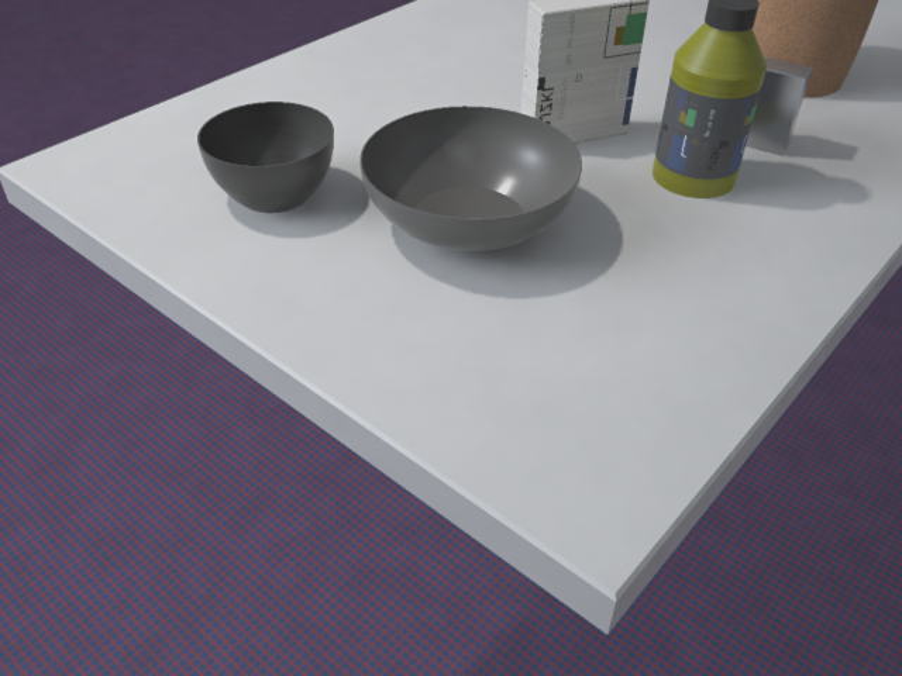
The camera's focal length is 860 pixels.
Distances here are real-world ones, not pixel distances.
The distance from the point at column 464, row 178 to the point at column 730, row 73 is 0.181 m.
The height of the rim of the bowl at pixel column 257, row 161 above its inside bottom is 0.042 m.
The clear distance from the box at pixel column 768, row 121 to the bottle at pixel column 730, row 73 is 0.034 m.
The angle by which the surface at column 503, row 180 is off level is 35°.
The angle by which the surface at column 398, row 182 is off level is 42°.
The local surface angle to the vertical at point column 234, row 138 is 18°.
